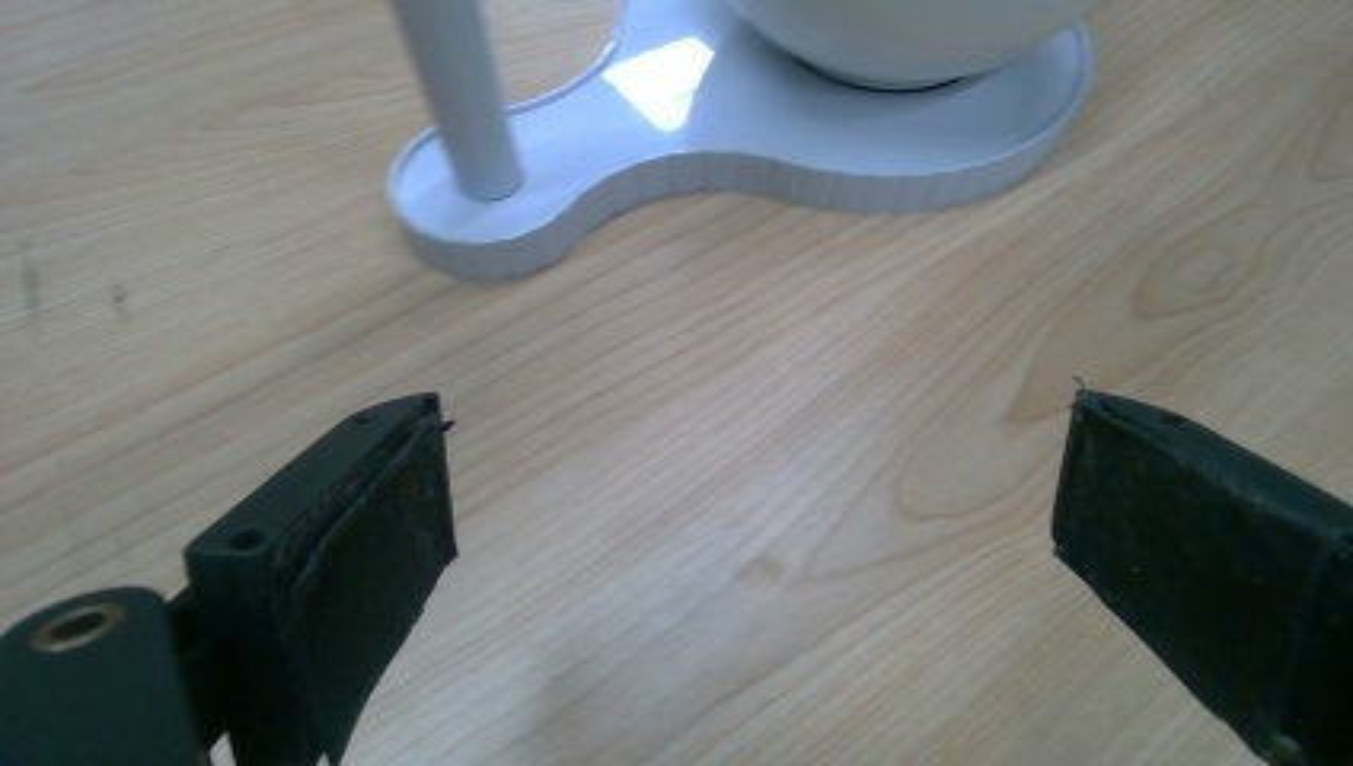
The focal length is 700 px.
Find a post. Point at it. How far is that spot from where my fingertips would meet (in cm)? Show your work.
Where the fingertips would meet: pixel (736, 429), depth ≈ 11.4 cm
Post: pixel (464, 97), depth ≈ 17.4 cm
Ahead = object depth - fingertip depth = 17.4 - 11.4 = 6.0 cm
Right of the fingertips ≈ -6.3 cm
Down from the fingertips ≈ -7.9 cm
Straight-line distance = √(ahead² + right² + down²) = √(6.0² + (-6.3)² + (-7.9)²) = 11.8 cm
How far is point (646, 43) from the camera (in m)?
0.239
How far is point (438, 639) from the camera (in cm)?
14.9
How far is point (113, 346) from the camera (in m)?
0.187
